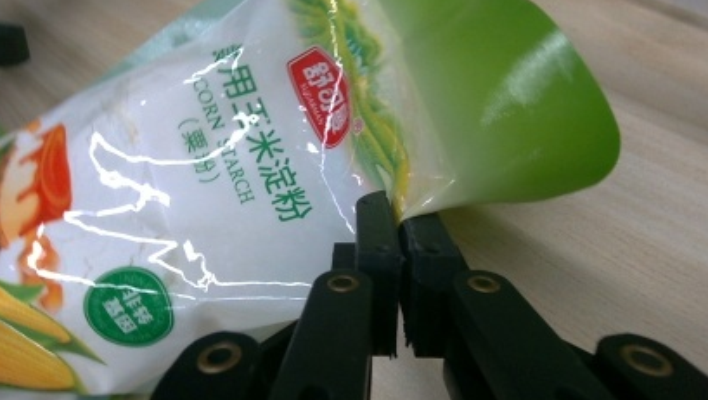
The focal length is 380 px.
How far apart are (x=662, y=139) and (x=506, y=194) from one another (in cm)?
6.2

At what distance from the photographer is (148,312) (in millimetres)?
102

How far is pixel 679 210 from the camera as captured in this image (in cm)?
10.5

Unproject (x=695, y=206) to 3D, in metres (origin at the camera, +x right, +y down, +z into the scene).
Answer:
(0.096, 0.002, 0.104)

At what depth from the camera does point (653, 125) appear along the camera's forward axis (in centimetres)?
11.3

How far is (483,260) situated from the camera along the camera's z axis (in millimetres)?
120

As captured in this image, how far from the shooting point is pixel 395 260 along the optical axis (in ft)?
0.248

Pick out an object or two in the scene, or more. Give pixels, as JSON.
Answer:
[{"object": "bag", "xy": [251, 193]}]

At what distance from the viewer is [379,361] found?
123 mm

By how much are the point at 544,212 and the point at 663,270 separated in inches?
1.34

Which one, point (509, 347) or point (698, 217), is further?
point (698, 217)

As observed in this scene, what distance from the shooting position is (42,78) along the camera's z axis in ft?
0.764

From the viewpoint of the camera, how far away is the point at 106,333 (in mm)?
104

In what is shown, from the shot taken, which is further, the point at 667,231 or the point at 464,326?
the point at 667,231

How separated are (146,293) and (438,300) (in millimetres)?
79

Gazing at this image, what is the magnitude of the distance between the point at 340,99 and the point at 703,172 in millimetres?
106

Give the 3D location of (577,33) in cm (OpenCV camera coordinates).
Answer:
(7.6, -5.7, 12.7)

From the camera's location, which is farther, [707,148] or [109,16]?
[109,16]
